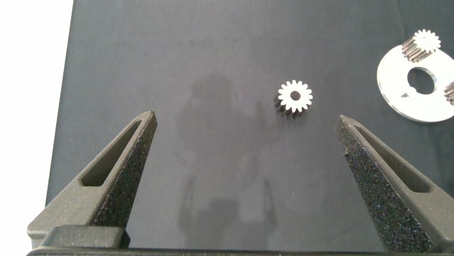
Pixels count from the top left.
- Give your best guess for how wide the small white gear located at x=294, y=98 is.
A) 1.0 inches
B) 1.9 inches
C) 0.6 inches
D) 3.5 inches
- B
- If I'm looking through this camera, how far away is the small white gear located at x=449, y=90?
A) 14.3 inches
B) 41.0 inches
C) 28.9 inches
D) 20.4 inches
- A
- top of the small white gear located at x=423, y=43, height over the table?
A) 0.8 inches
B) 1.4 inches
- B
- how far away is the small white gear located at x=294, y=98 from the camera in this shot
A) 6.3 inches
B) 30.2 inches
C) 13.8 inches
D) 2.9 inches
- C
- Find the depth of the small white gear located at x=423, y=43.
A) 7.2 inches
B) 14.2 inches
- B
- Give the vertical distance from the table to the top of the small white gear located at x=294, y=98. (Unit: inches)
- 1.3 inches
